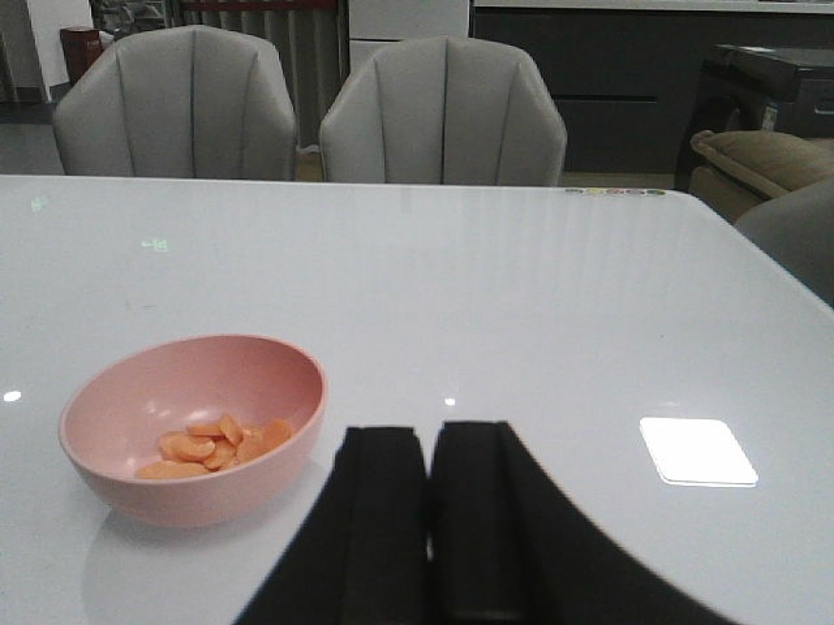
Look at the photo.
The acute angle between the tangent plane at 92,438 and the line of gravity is 30°.
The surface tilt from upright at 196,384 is 33°.
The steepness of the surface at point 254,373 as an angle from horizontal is 62°.
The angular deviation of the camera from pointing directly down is 62°.
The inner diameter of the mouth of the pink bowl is 0.128 m.
